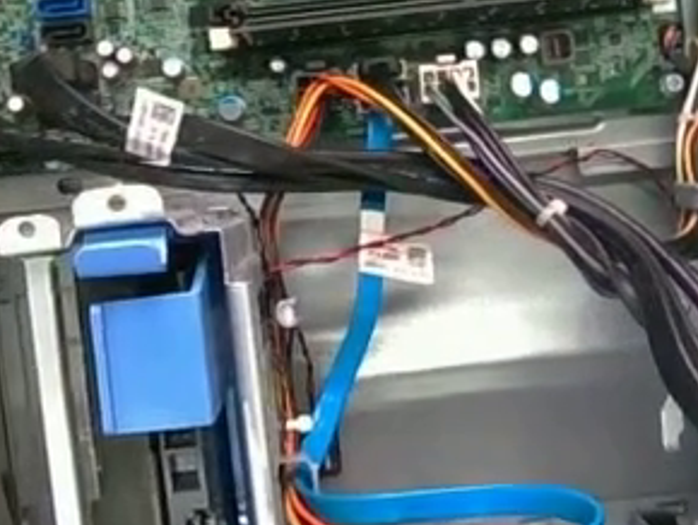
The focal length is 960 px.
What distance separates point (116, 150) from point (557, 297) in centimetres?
16.9

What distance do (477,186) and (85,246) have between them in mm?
126

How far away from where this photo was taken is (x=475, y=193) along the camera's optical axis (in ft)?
0.892

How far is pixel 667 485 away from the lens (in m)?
0.353

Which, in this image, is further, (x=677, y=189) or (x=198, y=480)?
(x=677, y=189)

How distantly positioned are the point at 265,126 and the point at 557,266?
0.116 metres

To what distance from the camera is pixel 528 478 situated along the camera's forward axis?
0.352 m

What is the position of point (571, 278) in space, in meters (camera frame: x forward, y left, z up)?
(0.347, -0.080, -0.005)

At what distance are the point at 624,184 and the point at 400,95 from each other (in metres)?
0.089

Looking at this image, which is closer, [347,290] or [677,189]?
[677,189]

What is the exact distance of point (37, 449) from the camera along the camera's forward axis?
13.41 inches

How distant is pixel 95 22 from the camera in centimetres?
31.6

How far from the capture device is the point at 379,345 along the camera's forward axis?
1.139 ft

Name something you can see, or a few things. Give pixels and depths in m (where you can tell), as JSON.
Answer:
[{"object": "blue flat data cable", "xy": [355, 360]}, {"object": "bracket", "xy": [143, 345], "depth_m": 0.185}]

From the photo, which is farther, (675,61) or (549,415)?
(549,415)

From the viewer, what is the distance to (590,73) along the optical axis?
0.324m

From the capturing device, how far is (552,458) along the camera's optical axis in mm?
352

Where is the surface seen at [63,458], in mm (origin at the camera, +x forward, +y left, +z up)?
(189, 57, -39)
